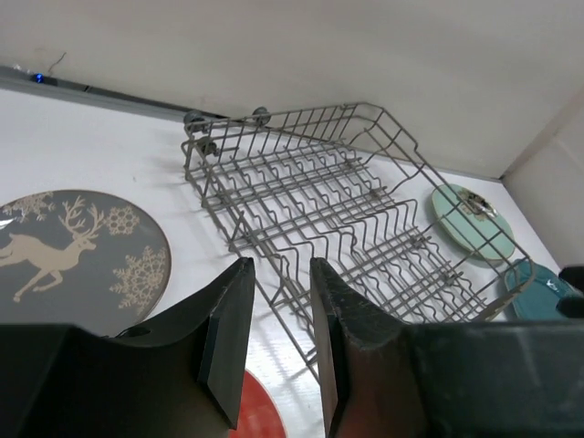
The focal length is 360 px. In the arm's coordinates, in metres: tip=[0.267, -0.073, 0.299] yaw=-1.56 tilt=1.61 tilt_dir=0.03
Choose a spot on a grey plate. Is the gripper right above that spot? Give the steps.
Grey plate: at (86, 257)
Going straight down, the gripper lands at: (192, 420)
Offset right in the image ≈ -0.151 m
Offset up in the image ≈ 0.159 m
Image right, in the arm's axes = (cos(yaw), sin(yaw)) = (cos(-1.56), sin(-1.56)) = (0.011, -1.000)
Image up, in the arm's axes = (-sin(yaw), cos(yaw)) = (1.000, 0.011)
Move = offset right × image right + offset up × image up = -0.151 × (0.011, -1.000) + 0.159 × (1.000, 0.011) = (0.157, 0.153) m
Goal = tip + move = (0.267, -0.073) + (0.157, 0.153) = (0.424, 0.080) m
Distance to move = √(0.157² + 0.153²) = 0.219 m
Lined up (within 0.02 m)? 0.219 ≥ 0.02, so no
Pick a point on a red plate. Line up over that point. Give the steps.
Red plate: at (260, 422)
Going straight down, the gripper lands at: (192, 420)
Offset right in the image ≈ 0.067 m
Offset up in the image ≈ 0.002 m
Image right, in the arm's axes = (cos(yaw), sin(yaw)) = (cos(-1.56), sin(-1.56)) = (0.011, -1.000)
Image up, in the arm's axes = (-sin(yaw), cos(yaw)) = (1.000, 0.011)
Move = offset right × image right + offset up × image up = 0.067 × (0.011, -1.000) + 0.002 × (1.000, 0.011) = (0.003, -0.067) m
Goal = tip + move = (0.267, -0.073) + (0.003, -0.067) = (0.270, -0.140) m
Distance to move = √(0.003² + (-0.067)²) = 0.067 m
Lined up already (within 0.02 m)? 0.067 ≥ 0.02, so no
